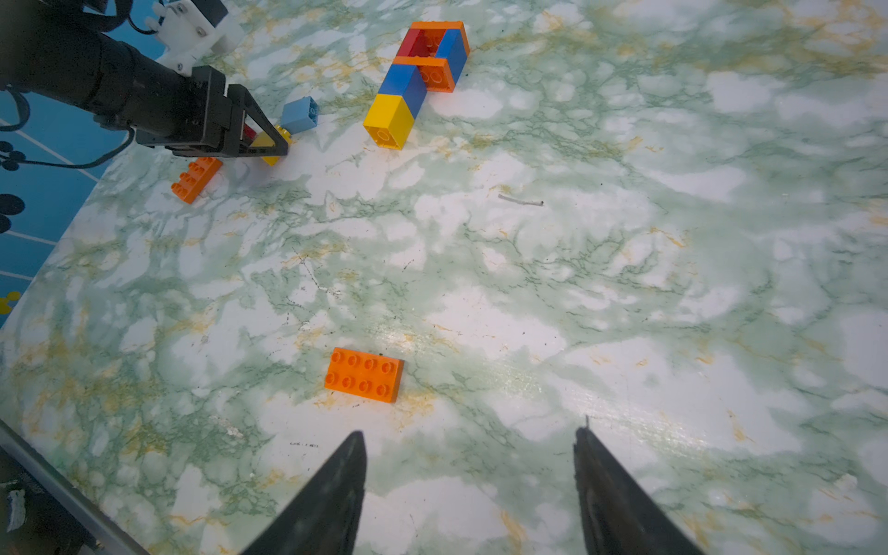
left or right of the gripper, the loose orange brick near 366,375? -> I'd say left.
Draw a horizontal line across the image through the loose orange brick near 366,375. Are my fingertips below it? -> Yes.
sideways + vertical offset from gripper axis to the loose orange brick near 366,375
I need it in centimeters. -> It's 8.3 cm to the left and 9.5 cm down.
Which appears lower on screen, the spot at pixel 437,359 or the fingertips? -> The fingertips are lower in the picture.
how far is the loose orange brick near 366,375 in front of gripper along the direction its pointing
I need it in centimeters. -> About 12.7 cm, forward only.
